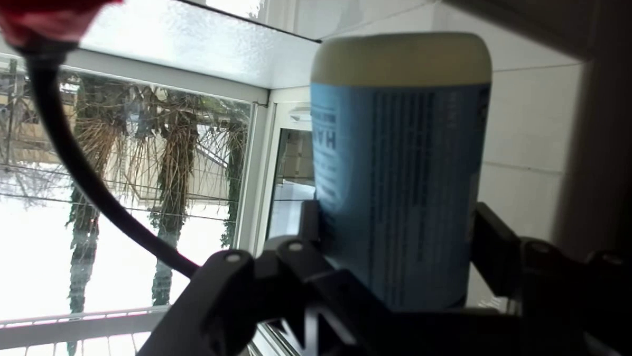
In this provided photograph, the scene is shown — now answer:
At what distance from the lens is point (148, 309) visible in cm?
49.3

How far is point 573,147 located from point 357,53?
184 millimetres

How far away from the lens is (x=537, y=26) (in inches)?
8.18

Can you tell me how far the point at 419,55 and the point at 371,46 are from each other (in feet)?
0.049

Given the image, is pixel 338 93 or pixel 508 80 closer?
pixel 338 93

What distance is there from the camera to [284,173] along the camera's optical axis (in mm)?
559

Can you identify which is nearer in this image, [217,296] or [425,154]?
[217,296]

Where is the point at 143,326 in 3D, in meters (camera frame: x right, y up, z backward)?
(-0.207, -0.179, -0.468)

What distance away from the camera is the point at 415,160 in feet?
0.409

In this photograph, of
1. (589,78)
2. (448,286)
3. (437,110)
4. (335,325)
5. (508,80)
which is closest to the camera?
(335,325)

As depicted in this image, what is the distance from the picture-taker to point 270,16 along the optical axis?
23.0 centimetres

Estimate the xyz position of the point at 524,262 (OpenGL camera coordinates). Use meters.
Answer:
(0.059, -0.024, -0.109)

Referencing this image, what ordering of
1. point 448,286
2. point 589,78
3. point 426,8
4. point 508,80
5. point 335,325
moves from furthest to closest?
point 508,80
point 589,78
point 426,8
point 448,286
point 335,325

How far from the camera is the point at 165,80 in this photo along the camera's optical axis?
51.2cm

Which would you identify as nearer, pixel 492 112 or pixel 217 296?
pixel 217 296

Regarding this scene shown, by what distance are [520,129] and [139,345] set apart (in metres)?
0.463

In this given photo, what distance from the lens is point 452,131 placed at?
123 millimetres

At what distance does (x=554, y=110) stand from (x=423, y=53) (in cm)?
17.4

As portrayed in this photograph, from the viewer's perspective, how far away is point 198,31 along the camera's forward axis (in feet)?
0.938

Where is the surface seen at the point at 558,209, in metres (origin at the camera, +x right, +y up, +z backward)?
(0.150, -0.019, -0.239)

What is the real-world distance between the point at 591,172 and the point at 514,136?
0.163 ft

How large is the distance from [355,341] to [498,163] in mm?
237

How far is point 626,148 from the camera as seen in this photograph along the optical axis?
25.7 centimetres
